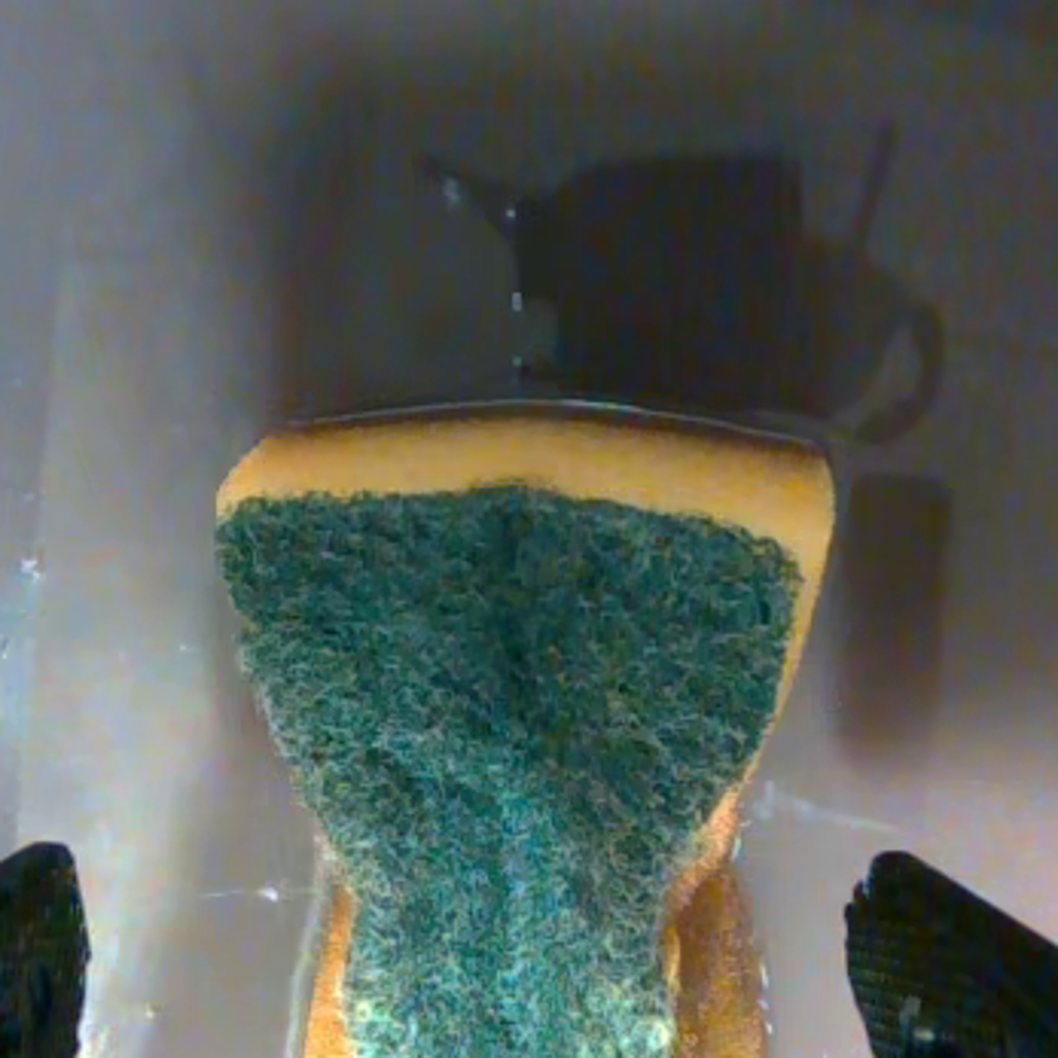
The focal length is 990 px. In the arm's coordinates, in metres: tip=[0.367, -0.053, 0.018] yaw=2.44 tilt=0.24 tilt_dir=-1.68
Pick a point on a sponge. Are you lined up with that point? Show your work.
Sponge: pixel (525, 580)
Where the gripper would land: (458, 900)
Offset right in the picture ≈ 0.006 m
Offset up in the picture ≈ 0.034 m
Picture right, in the arm's axes = (cos(yaw), sin(yaw)) = (cos(2.44), sin(2.44)) = (-0.764, 0.645)
Picture up, in the arm's axes = (-sin(yaw), cos(yaw)) = (-0.645, -0.764)
Move = offset right * picture right + offset up * picture up = 0.006 * (-0.764, 0.645) + 0.034 * (-0.645, -0.764) = (-0.027, -0.022) m
Target = tip + move = (0.367, -0.053) + (-0.027, -0.022) = (0.340, -0.075) m
Distance to move = sqrt((-0.027)^2 + (-0.022)^2) = 0.035 m
Lined up (within 0.02 m)? 0.035 >= 0.02, so no
